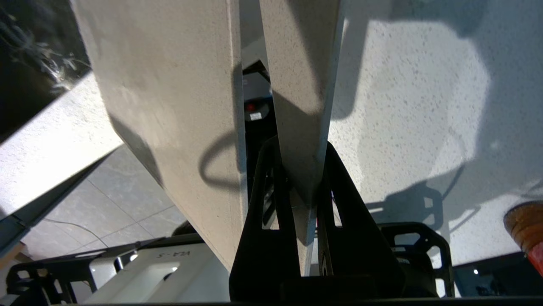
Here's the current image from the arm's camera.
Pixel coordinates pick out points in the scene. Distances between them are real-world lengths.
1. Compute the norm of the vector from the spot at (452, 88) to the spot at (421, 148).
I'd say 86 millimeters.
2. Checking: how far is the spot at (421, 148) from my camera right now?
375 millimeters from the camera.
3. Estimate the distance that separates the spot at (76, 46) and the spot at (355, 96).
roughly 380 millimeters
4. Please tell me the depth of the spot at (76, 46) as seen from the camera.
Maybe 368 millimeters.
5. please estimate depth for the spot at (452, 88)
I'd say 328 millimeters.
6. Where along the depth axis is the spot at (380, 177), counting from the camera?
Maybe 411 millimeters.
